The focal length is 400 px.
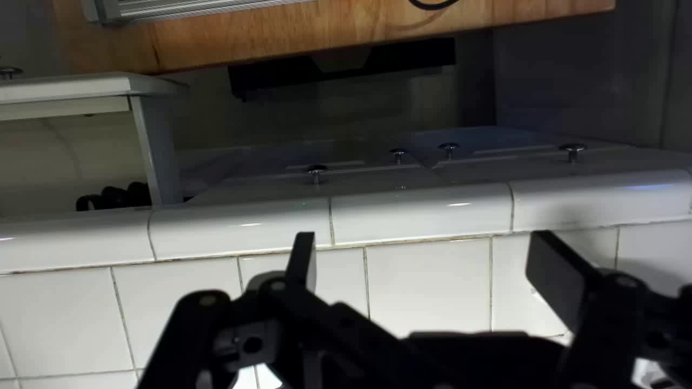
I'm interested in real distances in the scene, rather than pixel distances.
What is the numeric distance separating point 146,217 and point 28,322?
151mm

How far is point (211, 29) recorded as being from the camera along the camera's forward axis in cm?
44.0

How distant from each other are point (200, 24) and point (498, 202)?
0.36 meters

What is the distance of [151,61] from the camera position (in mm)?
447

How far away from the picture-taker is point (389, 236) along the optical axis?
0.34 meters

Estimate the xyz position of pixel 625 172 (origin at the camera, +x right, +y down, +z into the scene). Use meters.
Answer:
(0.239, -0.022, 0.343)

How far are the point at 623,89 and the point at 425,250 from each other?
46.0 cm

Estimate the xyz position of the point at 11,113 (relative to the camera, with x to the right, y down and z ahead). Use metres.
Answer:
(-0.354, -0.089, 0.418)

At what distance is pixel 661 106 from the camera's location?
0.52 meters

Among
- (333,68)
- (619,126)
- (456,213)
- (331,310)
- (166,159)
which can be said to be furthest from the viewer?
(333,68)

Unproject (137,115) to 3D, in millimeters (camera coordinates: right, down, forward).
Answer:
(-226, -88, 425)

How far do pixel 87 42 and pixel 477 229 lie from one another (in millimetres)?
459

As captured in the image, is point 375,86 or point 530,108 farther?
point 375,86

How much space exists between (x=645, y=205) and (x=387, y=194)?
8.45 inches

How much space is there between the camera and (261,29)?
44.1 cm

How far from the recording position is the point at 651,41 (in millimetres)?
527

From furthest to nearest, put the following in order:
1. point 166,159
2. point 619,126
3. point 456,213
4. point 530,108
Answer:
point 530,108 → point 619,126 → point 166,159 → point 456,213

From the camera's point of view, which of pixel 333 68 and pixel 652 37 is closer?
pixel 652 37

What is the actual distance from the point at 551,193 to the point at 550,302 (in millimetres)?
219

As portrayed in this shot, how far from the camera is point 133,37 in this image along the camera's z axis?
441mm

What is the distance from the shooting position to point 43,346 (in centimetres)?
36.5

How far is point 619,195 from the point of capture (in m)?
0.33

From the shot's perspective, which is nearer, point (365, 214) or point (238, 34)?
point (365, 214)
